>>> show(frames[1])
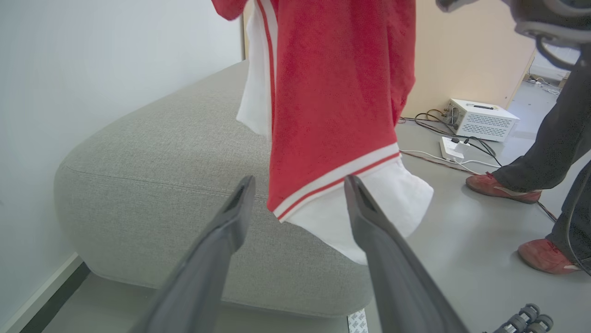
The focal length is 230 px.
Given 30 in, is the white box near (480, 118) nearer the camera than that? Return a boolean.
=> False
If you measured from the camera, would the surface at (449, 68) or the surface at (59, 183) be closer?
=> surface at (59, 183)
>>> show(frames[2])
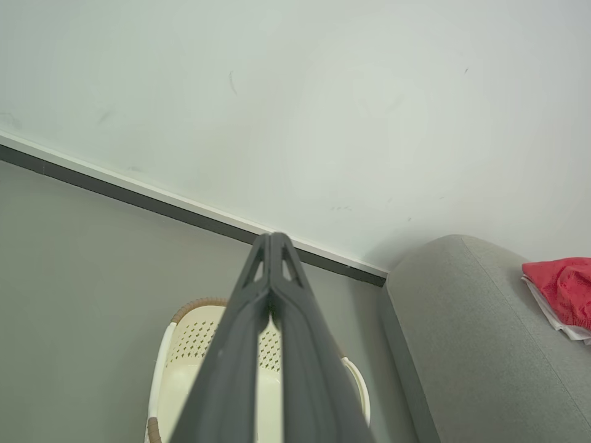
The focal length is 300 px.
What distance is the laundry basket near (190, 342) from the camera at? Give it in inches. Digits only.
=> 17.7
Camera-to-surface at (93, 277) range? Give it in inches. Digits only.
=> 20.1
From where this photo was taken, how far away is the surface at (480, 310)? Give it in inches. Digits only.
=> 22.7
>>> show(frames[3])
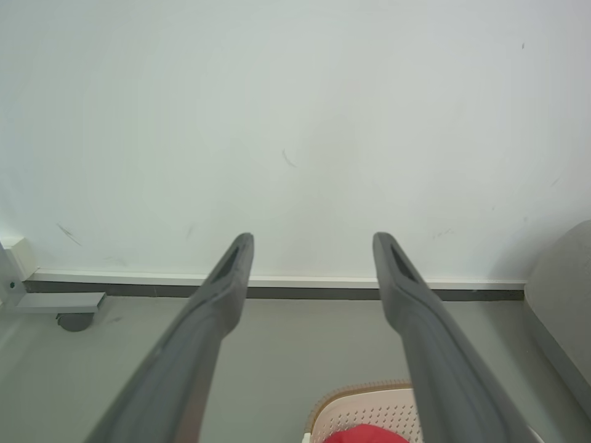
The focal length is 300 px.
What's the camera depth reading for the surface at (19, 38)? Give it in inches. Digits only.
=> 18.3
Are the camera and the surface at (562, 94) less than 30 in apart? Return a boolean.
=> True
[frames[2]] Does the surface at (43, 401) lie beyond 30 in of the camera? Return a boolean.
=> False
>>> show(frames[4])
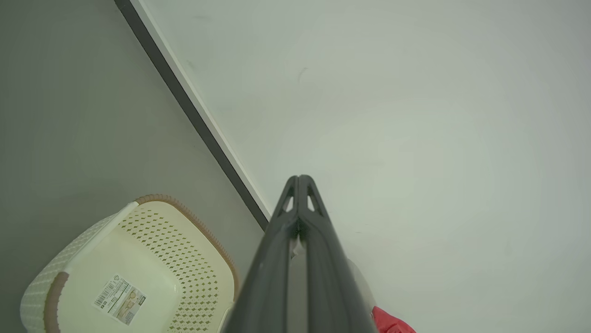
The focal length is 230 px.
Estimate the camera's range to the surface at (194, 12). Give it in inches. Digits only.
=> 18.3
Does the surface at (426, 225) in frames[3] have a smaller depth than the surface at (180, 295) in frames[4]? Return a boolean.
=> False
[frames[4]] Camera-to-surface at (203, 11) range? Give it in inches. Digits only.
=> 18.3
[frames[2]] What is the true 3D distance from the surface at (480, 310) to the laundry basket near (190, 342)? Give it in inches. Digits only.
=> 20.6
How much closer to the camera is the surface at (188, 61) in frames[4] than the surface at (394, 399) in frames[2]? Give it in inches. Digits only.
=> 5.3
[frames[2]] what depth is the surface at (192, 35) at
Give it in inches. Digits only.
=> 19.6
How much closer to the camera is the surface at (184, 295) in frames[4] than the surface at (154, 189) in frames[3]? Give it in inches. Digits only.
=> 5.1
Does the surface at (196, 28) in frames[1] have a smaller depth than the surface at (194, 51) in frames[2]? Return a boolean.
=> False
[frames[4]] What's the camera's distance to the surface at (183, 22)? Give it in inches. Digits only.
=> 18.8
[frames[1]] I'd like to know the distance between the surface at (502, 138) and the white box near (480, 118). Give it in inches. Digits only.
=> 7.9
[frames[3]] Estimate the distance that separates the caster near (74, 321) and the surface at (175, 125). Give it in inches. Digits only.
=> 17.5
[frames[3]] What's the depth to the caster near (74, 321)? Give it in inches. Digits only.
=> 23.8
